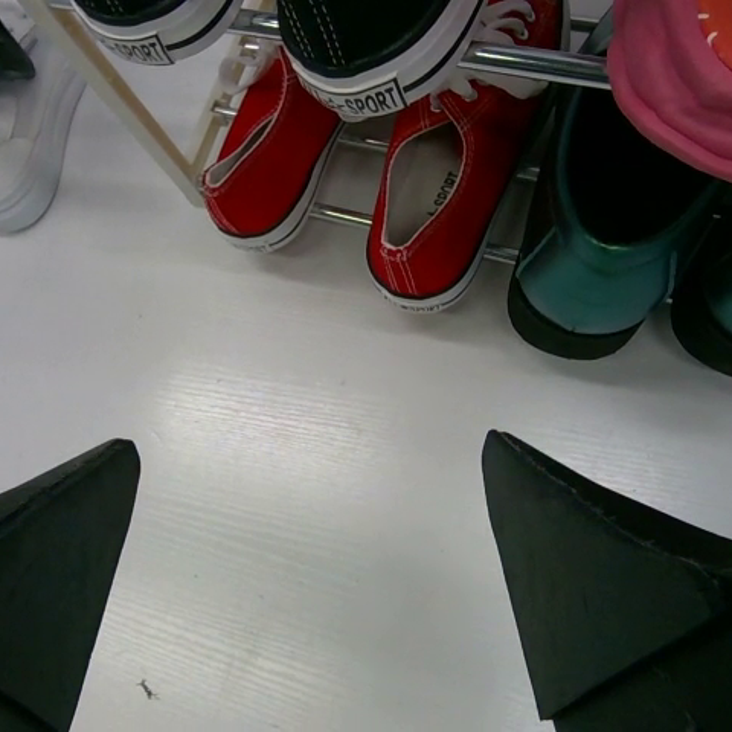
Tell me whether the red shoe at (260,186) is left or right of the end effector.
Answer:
Left.
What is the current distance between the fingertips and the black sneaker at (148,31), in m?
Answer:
Approx. 0.168 m.
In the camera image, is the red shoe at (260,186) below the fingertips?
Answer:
No.
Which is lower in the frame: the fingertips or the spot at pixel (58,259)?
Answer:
The fingertips.
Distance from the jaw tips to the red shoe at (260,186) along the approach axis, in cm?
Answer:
Approx. 22.0 cm.
